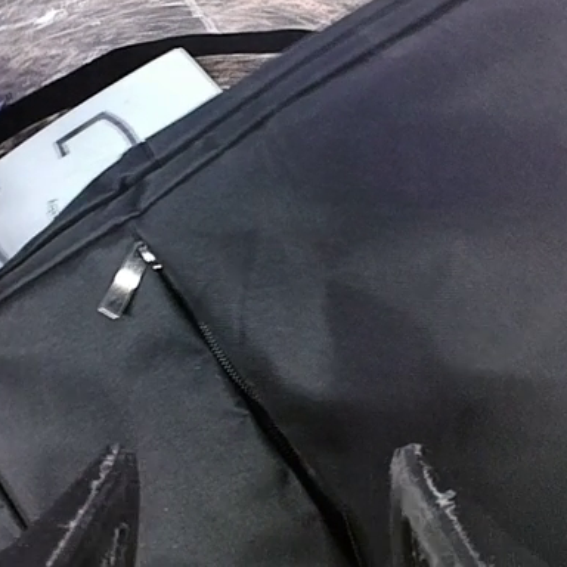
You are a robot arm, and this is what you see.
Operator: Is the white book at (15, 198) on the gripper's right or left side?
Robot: left
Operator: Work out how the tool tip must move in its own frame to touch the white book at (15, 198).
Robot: left 0.145 m / down 0.022 m / forward 0.186 m
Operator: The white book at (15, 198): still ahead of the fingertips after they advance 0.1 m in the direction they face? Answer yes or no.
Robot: yes
